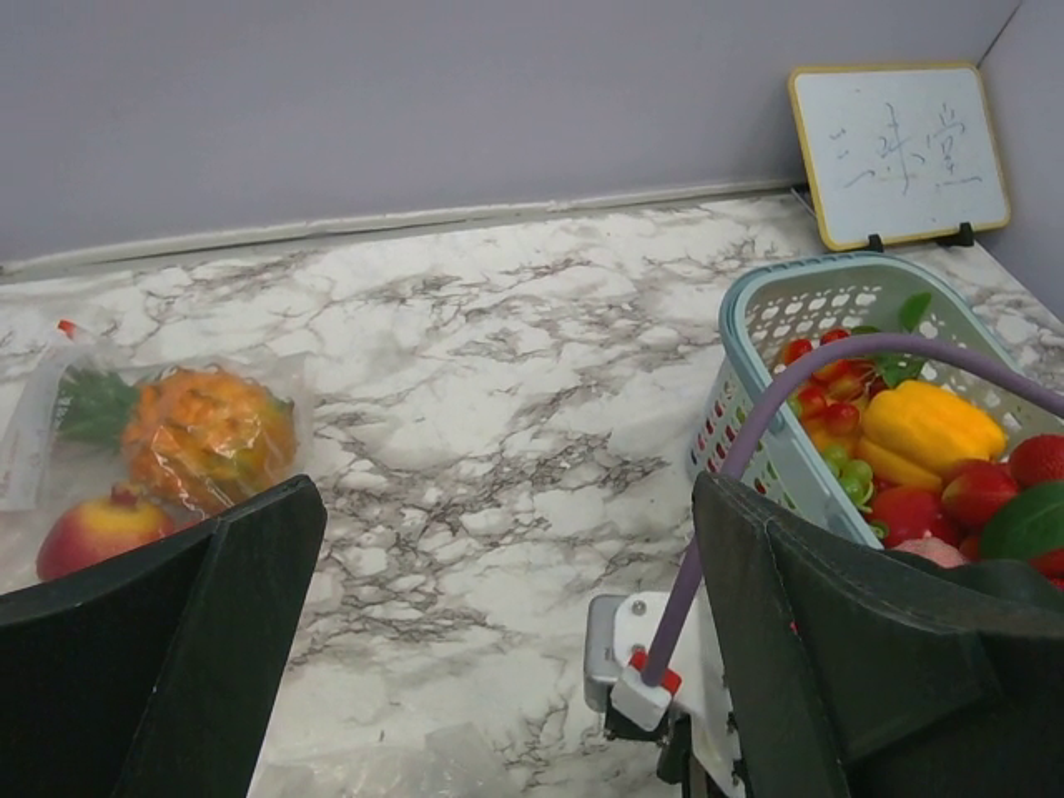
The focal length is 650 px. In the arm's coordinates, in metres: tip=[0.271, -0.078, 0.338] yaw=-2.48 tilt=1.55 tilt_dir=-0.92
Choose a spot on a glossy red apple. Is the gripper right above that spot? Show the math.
Glossy red apple: at (105, 527)
Where the gripper would land: (455, 761)
Gap right in the picture ~ -0.218 m
Gap up in the picture ~ 0.109 m
Picture right, in the arm's axes = (cos(yaw), sin(yaw)) = (cos(-2.48), sin(-2.48)) = (-0.789, -0.614)
Picture up, in the arm's axes = (-sin(yaw), cos(yaw)) = (0.614, -0.789)
Move = gap right * picture right + gap up * picture up = -0.218 * (-0.789, -0.614) + 0.109 * (0.614, -0.789) = (0.239, 0.048) m
New position = tip + move = (0.271, -0.078) + (0.239, 0.048) = (0.510, -0.030) m
Length of the move = sqrt(0.239**2 + 0.048**2) = 0.244 m
Lined up (within 0.02 m)? 0.244 >= 0.02, so no
